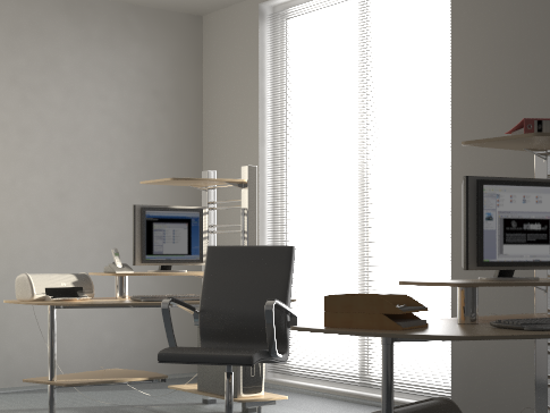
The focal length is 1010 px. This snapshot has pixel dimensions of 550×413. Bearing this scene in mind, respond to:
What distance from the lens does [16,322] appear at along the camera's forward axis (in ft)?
24.2

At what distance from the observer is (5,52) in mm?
7414

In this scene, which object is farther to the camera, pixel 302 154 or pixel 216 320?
pixel 302 154

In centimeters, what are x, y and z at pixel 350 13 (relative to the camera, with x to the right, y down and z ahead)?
(54, -137, 721)

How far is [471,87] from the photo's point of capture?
602 cm

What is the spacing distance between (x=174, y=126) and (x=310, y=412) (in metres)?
2.94

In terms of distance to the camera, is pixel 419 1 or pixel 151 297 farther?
pixel 419 1

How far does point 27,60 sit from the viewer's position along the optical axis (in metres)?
7.52

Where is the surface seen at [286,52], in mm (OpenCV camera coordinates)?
(86, -1157, 7659)

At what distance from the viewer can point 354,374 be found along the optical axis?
6912 mm

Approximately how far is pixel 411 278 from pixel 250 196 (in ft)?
3.82

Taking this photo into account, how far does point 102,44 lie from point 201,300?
10.9 ft

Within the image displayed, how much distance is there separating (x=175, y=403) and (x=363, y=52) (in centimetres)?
271

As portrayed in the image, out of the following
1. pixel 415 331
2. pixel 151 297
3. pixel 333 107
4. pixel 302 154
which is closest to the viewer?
pixel 415 331

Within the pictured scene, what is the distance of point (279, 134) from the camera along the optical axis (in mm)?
7792

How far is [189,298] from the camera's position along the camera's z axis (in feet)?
19.1

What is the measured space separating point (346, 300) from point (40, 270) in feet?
14.4

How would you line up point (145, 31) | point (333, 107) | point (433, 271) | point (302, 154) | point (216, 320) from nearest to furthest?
point (216, 320)
point (433, 271)
point (333, 107)
point (302, 154)
point (145, 31)

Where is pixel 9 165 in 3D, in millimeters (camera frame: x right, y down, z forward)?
(-1948, -302, 7394)

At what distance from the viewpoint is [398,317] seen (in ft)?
12.2

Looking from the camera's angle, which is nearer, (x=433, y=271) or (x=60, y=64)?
(x=433, y=271)

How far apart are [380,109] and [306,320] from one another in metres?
1.62

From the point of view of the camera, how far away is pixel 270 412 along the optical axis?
6324 mm
